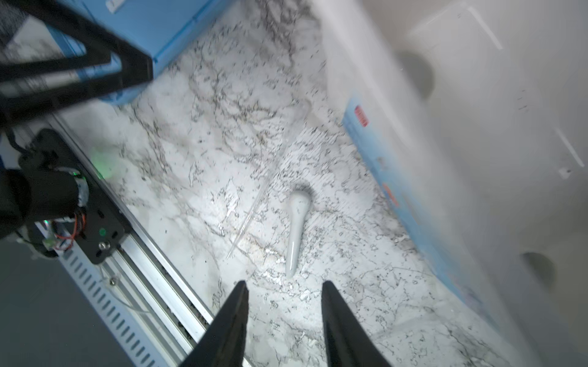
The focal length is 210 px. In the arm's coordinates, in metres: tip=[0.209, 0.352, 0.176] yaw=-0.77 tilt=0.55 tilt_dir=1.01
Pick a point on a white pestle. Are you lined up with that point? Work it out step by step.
White pestle: at (299, 208)
Going straight down, the gripper lands at: (299, 230)
Offset right in the picture ≈ 0.000 m
Offset up in the picture ≈ 0.025 m
Picture right, in the arm's axes = (cos(yaw), sin(yaw)) = (cos(-0.77), sin(-0.77)) = (0.718, -0.696)
Picture up, in the arm's axes = (-sin(yaw), cos(yaw)) = (0.696, 0.718)
Move = offset right × picture right + offset up × picture up = 0.000 × (0.718, -0.696) + 0.025 × (0.696, 0.718) = (0.017, 0.018) m
Goal = tip + move = (0.209, 0.352) + (0.017, 0.018) = (0.226, 0.370) m
Length of the move = √(0.017² + 0.018²) = 0.025 m
Lined up (within 0.02 m)? 0.025 ≥ 0.02, so no
